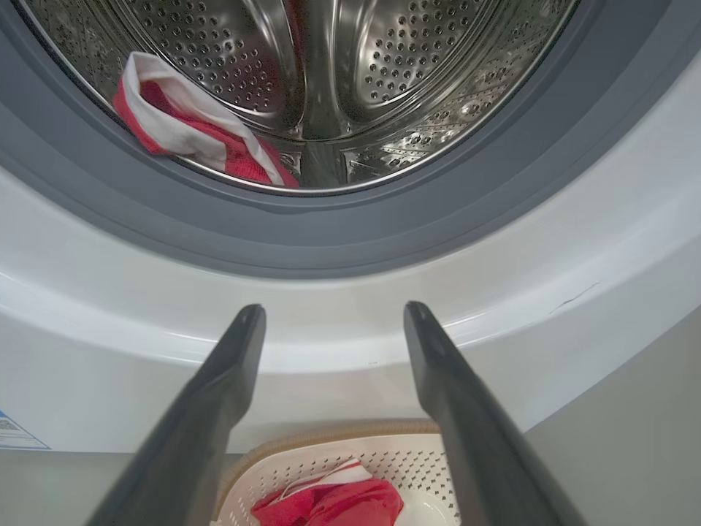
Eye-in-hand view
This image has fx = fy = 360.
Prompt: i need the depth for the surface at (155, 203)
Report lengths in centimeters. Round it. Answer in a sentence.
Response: The depth of the surface at (155, 203) is 19 centimeters.

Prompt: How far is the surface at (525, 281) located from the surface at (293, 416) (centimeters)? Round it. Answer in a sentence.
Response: The direct distance between the surface at (525, 281) and the surface at (293, 416) works out to 23 centimeters.

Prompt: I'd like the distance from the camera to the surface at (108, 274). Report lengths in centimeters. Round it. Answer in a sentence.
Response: The depth of the surface at (108, 274) is 22 centimeters.

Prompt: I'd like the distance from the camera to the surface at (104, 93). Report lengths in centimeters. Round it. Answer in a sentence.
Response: In camera coordinates, the surface at (104, 93) has a depth of 21 centimeters.

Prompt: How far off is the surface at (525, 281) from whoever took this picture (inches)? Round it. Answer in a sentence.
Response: The camera sees the surface at (525, 281) at a depth of 10 inches.

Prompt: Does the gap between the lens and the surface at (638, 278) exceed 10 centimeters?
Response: Yes

